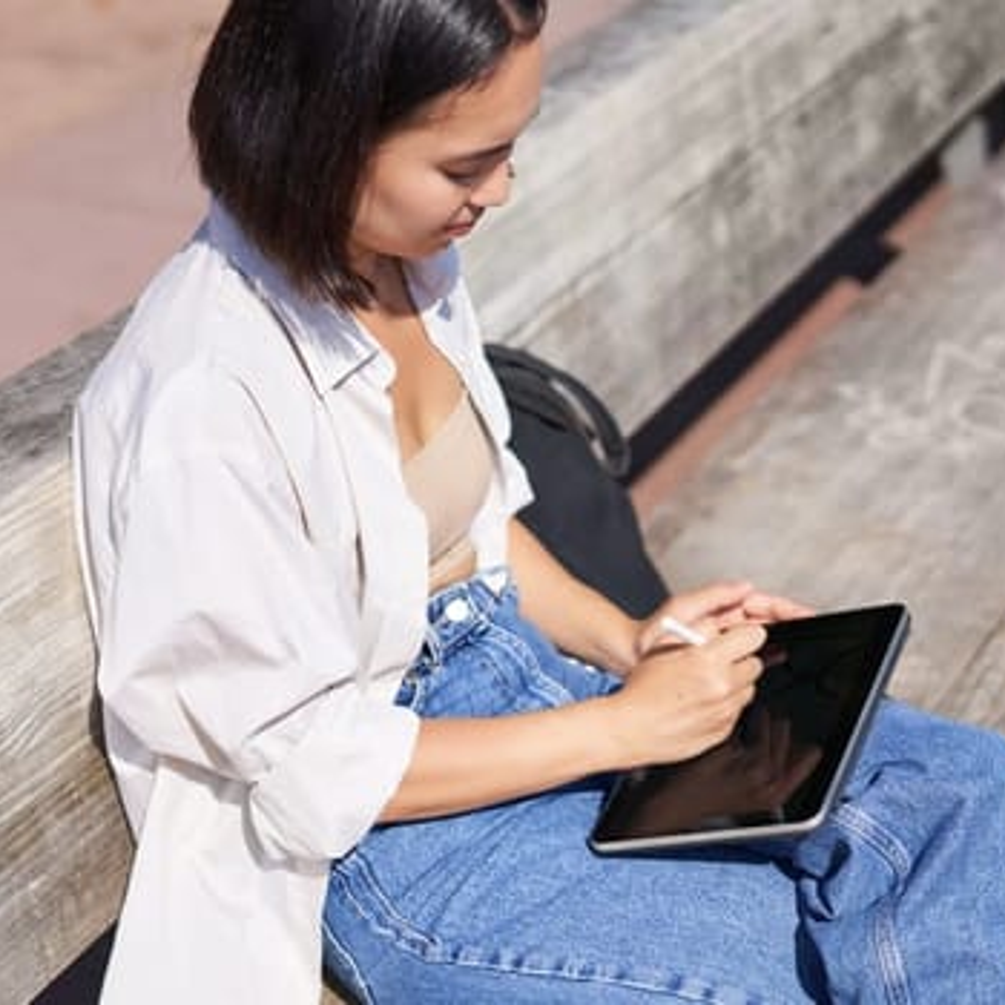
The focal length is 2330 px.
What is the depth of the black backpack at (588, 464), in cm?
280.5
